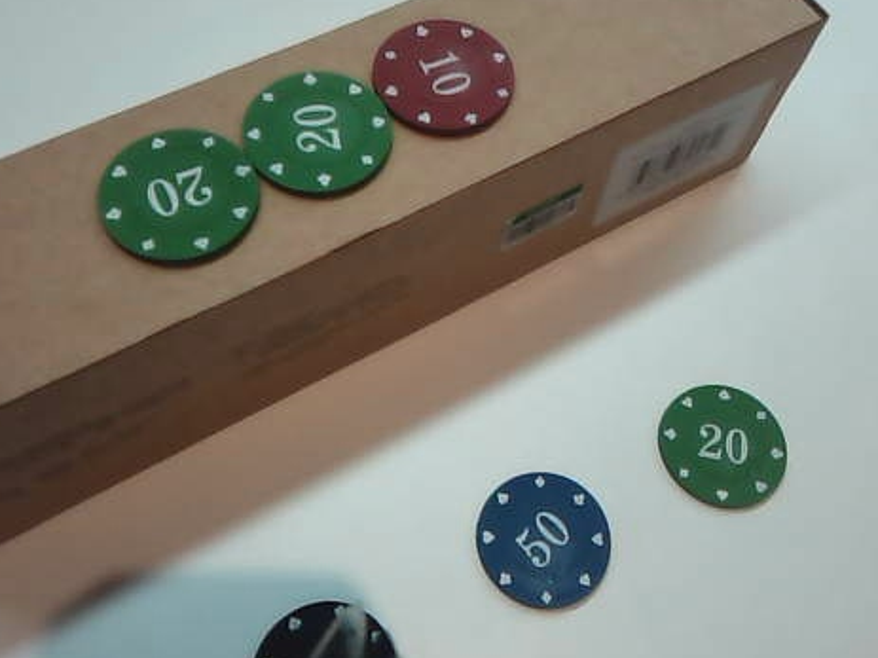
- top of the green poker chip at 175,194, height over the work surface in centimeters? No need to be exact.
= 7
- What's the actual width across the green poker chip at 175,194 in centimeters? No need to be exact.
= 4
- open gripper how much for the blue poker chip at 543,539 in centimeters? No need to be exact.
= 4
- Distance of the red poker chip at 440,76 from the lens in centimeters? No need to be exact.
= 23
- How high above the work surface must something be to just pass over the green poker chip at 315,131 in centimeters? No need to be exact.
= 7
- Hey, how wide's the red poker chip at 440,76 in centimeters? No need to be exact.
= 4
